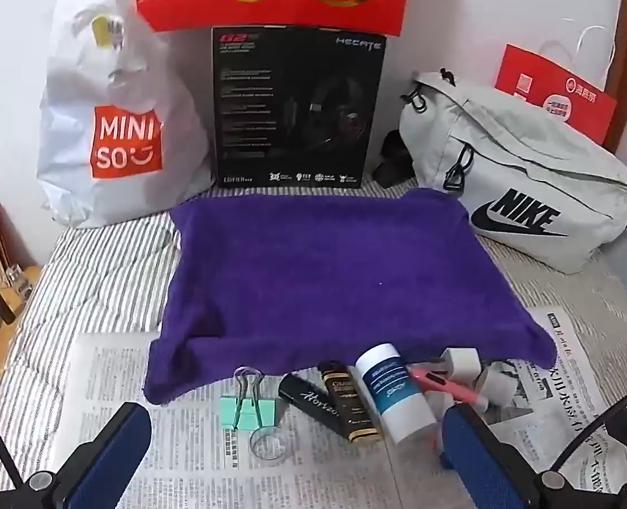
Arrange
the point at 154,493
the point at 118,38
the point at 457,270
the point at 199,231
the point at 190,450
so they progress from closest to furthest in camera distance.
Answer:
the point at 154,493 → the point at 190,450 → the point at 118,38 → the point at 199,231 → the point at 457,270

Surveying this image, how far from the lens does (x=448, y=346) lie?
0.285 m

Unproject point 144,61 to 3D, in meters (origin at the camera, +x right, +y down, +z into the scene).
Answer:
(-0.163, -0.201, 0.281)

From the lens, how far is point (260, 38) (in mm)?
355

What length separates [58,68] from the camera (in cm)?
25.0

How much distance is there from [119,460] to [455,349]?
0.276 metres

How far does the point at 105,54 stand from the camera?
0.244 m

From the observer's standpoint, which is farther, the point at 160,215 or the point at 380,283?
the point at 160,215

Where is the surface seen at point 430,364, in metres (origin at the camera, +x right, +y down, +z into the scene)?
(0.107, 0.097, 0.290)

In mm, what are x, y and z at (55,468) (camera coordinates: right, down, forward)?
(-206, 161, 179)

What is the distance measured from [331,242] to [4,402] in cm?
39.7

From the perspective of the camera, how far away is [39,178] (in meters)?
0.359

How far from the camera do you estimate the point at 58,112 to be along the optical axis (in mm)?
304

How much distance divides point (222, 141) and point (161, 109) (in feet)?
0.420

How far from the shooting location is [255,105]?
412 millimetres

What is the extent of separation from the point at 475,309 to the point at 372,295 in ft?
0.385

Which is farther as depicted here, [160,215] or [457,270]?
[160,215]

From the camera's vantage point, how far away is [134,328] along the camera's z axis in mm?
297

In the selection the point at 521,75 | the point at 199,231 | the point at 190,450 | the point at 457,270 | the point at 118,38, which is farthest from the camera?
the point at 521,75

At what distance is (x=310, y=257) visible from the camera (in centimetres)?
38.2

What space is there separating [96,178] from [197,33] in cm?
23.4

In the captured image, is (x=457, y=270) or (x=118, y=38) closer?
(x=118, y=38)

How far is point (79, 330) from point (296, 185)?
13.69 inches
